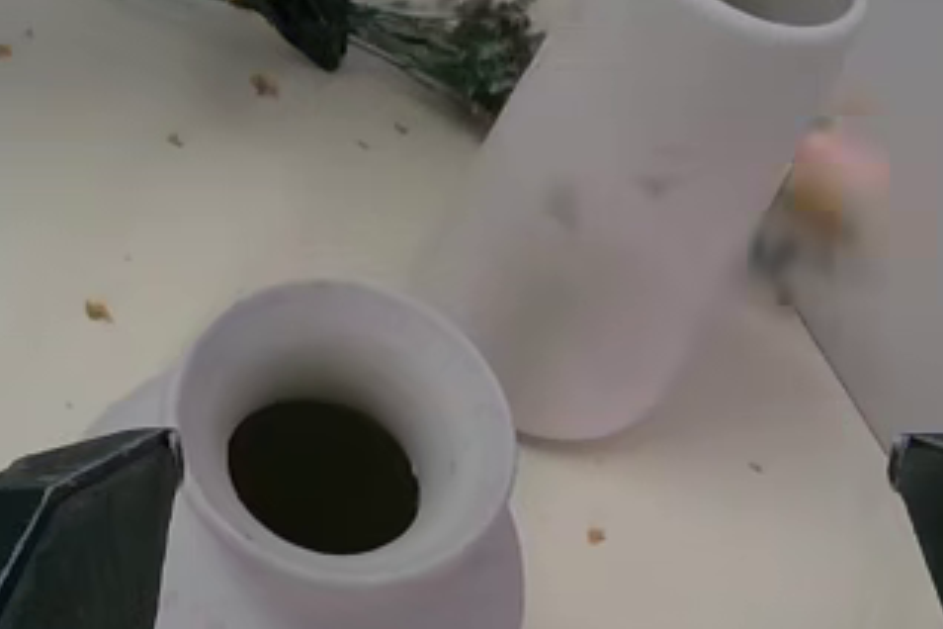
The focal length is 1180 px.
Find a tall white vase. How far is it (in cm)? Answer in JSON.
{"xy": [636, 152], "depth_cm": 25.6}
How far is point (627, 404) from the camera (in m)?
0.333
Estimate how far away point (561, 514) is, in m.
0.341
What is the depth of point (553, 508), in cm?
34.1
